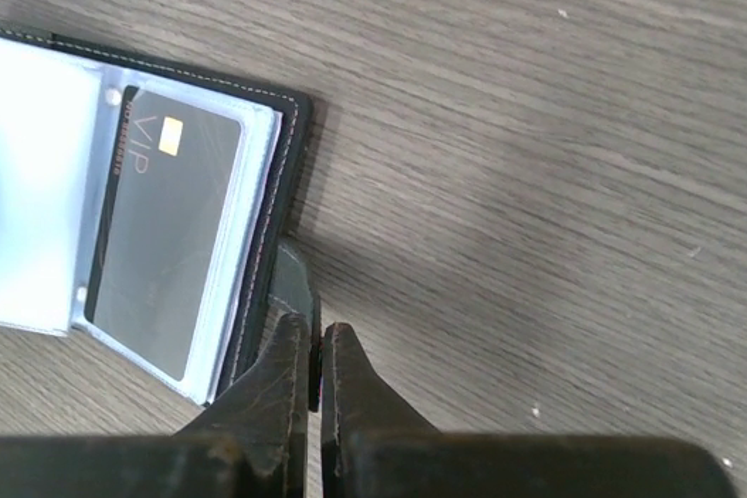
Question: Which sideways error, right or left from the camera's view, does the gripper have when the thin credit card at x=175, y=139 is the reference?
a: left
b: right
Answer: b: right

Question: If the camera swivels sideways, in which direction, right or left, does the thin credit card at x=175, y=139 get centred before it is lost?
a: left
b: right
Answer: a: left

